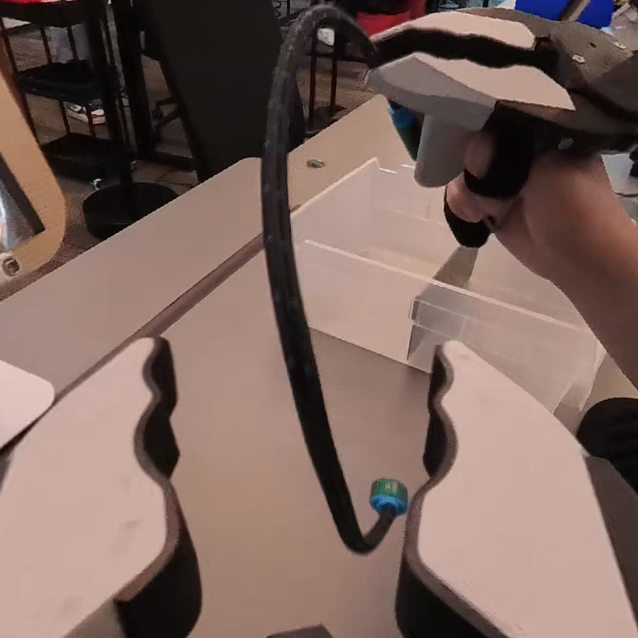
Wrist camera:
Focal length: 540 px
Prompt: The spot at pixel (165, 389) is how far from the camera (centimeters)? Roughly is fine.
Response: 12 cm.

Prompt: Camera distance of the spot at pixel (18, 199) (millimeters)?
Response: 385 mm.

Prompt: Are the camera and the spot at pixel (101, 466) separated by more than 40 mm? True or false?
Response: True.

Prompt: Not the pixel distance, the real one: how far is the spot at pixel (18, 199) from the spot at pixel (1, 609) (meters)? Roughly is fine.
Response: 0.38 m.

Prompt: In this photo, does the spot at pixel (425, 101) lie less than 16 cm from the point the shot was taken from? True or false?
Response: False.

